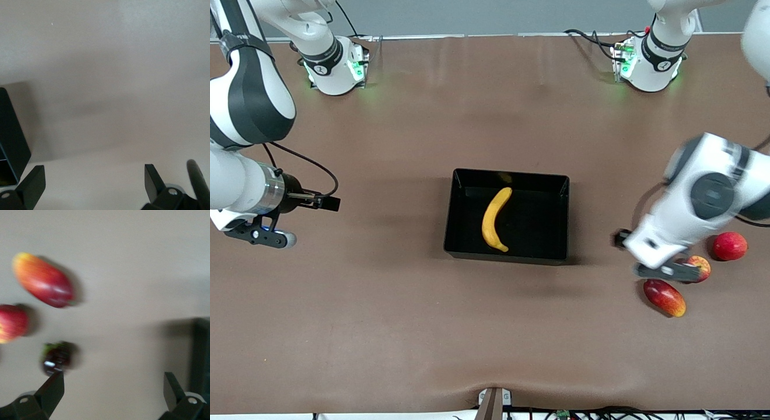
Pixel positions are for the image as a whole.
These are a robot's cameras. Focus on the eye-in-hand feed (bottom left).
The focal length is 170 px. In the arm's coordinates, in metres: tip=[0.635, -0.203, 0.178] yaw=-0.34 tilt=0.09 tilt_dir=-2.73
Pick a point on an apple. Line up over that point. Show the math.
Apple: at (2, 323)
Going straight down, the gripper lands at: (125, 334)
Gap right in the picture ~ -0.207 m
Gap up in the picture ~ 0.035 m
Picture right, in the arm's axes = (cos(yaw), sin(yaw)) = (cos(-0.34), sin(-0.34)) = (0.943, -0.333)
Picture up, in the arm's axes = (-sin(yaw), cos(yaw)) = (0.333, 0.943)
Move = gap right * picture right + gap up * picture up = -0.207 * (0.943, -0.333) + 0.035 * (0.333, 0.943) = (-0.184, 0.102) m
Target = tip + move = (0.635, -0.203) + (-0.184, 0.102) = (0.451, -0.101) m
Length of the move = sqrt((-0.184)**2 + 0.102**2) = 0.210 m
Lined up to begin with (within 0.02 m)? 0.210 >= 0.02, so no
